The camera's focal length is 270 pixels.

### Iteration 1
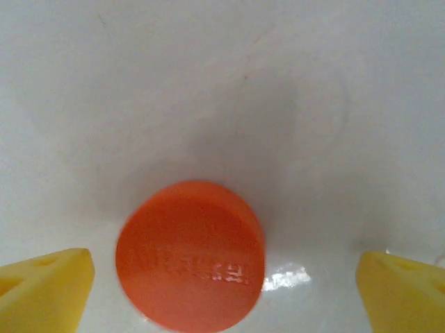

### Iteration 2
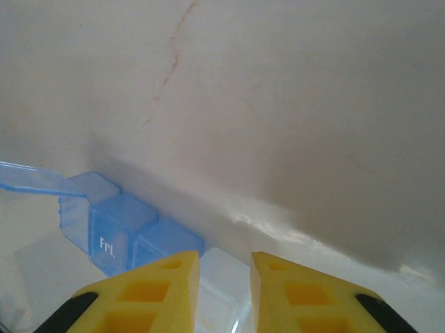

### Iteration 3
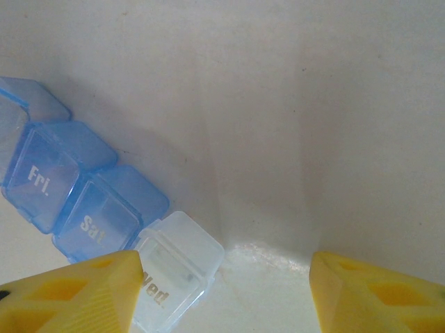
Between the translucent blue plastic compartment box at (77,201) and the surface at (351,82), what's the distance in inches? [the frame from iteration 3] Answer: 3.9in.
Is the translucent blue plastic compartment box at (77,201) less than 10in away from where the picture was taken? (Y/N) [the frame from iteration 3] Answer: Y.
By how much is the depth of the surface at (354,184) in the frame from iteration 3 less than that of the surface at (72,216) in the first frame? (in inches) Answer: 0.9in.
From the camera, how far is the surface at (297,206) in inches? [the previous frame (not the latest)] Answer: 4.0in.
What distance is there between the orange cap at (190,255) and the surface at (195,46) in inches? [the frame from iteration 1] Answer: 2.7in.
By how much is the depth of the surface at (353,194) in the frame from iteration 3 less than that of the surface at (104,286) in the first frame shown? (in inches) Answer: 1.1in.
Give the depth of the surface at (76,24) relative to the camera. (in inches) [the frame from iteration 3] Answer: 4.2in.
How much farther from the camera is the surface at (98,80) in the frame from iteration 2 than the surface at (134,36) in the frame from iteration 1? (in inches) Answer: 1.7in.
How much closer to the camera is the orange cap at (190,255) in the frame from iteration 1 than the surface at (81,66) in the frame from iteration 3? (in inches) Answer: 0.9in.
